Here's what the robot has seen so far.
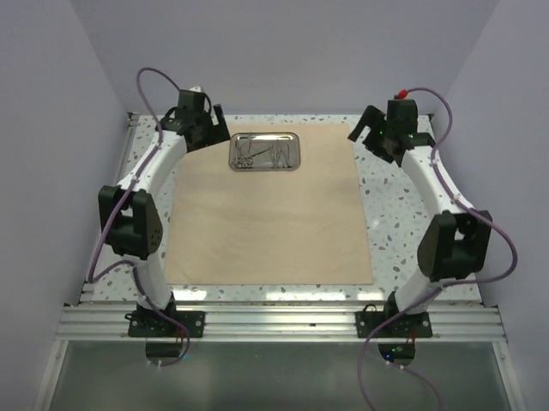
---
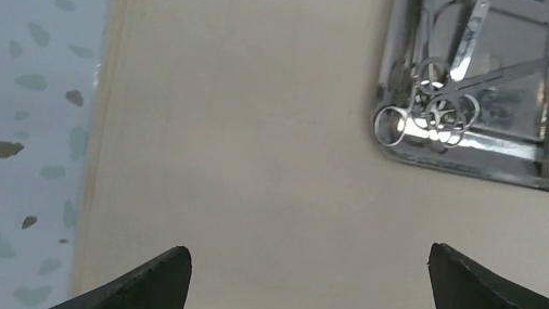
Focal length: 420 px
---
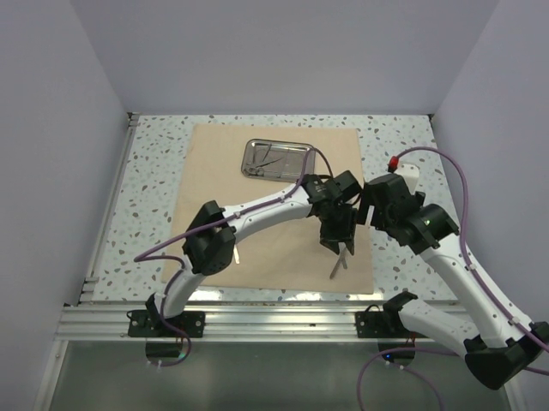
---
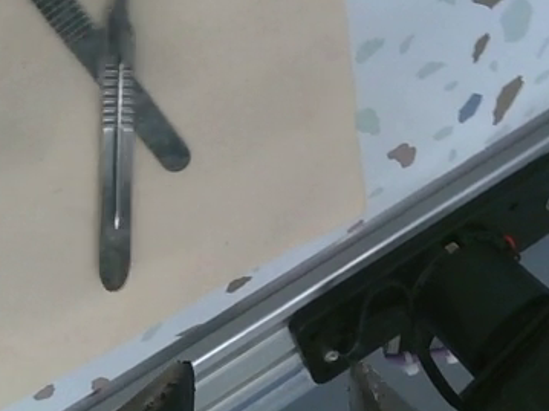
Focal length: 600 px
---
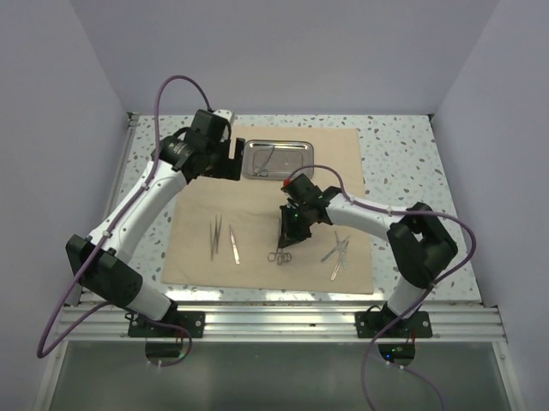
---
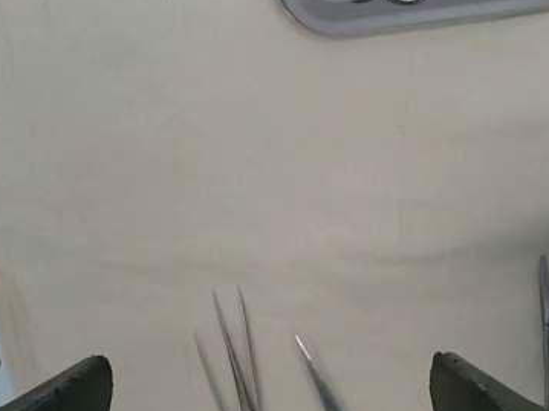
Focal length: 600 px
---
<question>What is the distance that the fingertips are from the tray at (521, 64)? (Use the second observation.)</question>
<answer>10.3 inches</answer>
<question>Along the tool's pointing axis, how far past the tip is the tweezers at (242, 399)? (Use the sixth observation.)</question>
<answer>4.2 inches</answer>
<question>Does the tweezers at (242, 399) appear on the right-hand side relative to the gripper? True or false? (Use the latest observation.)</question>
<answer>false</answer>
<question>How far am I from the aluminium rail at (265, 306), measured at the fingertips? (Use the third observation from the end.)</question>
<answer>6.4 inches</answer>
